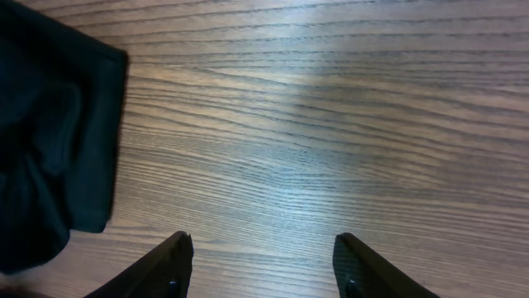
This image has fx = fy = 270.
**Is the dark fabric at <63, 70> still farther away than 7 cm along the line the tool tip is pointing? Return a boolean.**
True

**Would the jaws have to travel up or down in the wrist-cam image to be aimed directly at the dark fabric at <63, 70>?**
Up

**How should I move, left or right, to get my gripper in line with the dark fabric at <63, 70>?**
Left

